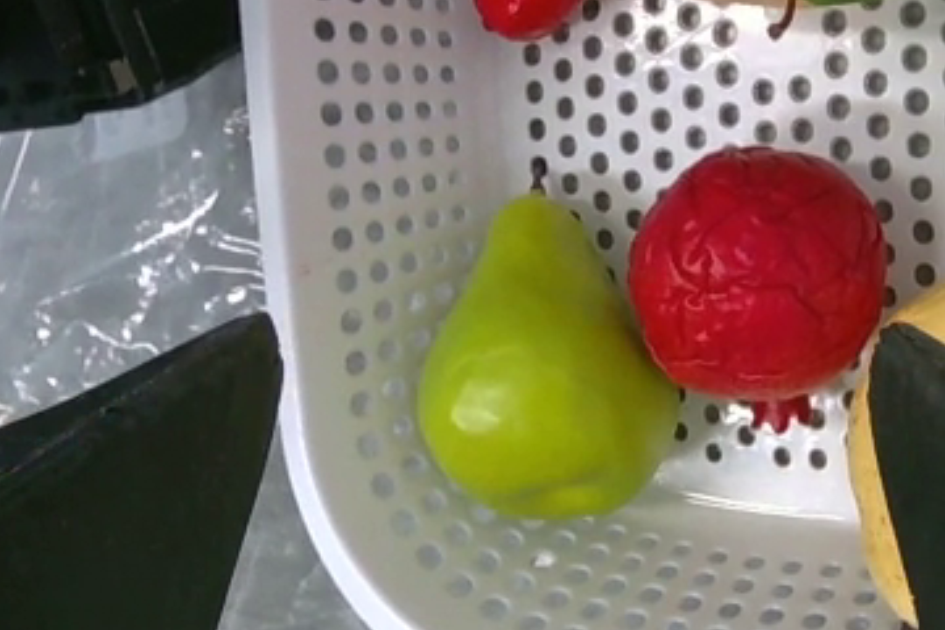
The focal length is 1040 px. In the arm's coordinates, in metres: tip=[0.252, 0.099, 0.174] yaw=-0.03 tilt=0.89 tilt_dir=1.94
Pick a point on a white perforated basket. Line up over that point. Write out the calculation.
White perforated basket: at (702, 628)
Where the gripper would land: (771, 265)
Offset right in the image ≈ -0.020 m
Offset up in the image ≈ -0.098 m
Image right, in the arm's axes = (cos(yaw), sin(yaw)) = (cos(-0.03), sin(-0.03)) = (1.000, -0.030)
Image up, in the arm's axes = (-sin(yaw), cos(yaw)) = (0.030, 1.000)
Move = offset right × image right + offset up × image up = -0.020 × (1.000, -0.030) + (-0.098) × (0.030, 1.000) = (-0.023, -0.097) m
New position = tip + move = (0.252, 0.099) + (-0.023, -0.097) = (0.229, 0.002) m
Distance to move = √((-0.023)² + (-0.097)²) = 0.100 m
Already lined up (within 0.02 m)? 0.100 ≥ 0.02, so no
